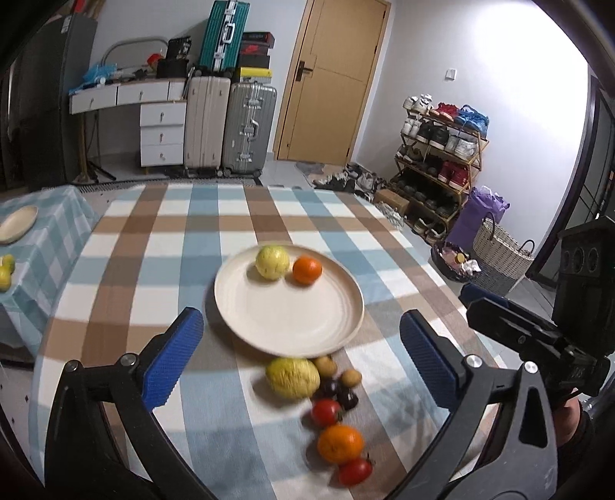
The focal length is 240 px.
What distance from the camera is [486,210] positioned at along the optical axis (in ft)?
4.002

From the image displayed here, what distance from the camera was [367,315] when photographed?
14.74 inches

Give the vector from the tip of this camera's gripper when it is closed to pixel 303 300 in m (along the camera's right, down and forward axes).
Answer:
(0.004, 0.060, 0.239)

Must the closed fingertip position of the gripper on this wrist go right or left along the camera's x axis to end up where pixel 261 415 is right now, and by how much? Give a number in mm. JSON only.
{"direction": "left", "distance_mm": 45}

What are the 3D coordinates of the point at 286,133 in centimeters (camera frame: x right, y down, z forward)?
(-17.4, -128.4, 261.6)

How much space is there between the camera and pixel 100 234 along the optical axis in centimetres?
36.9

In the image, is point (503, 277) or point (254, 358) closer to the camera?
point (254, 358)

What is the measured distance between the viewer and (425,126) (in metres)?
1.606

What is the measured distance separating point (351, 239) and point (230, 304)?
1.126 ft

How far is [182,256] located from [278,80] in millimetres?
2561

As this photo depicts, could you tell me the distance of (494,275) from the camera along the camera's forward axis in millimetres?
997

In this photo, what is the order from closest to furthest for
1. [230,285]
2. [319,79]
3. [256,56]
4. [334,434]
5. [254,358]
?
[334,434] < [254,358] < [230,285] < [256,56] < [319,79]

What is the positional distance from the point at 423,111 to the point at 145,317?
7.273ft

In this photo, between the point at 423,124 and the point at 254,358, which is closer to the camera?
the point at 254,358

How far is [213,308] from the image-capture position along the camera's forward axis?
12.64 inches

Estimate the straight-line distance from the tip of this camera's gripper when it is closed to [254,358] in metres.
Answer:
0.193

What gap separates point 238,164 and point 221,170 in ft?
0.521

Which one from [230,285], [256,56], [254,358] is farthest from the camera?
[256,56]

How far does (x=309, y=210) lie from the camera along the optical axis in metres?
0.641

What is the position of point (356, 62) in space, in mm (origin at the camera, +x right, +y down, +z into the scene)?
(684, -2234, 2292)

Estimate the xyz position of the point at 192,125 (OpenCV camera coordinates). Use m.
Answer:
(-0.870, -0.921, 1.582)

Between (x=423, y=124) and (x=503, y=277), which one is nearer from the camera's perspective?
(x=503, y=277)

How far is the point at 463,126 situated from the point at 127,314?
2061 millimetres

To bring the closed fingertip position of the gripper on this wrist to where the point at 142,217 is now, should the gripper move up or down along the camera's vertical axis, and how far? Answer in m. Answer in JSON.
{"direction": "up", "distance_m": 0.090}

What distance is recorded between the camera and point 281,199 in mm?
658

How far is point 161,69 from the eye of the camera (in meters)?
1.297

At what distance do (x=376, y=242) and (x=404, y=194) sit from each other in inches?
63.63
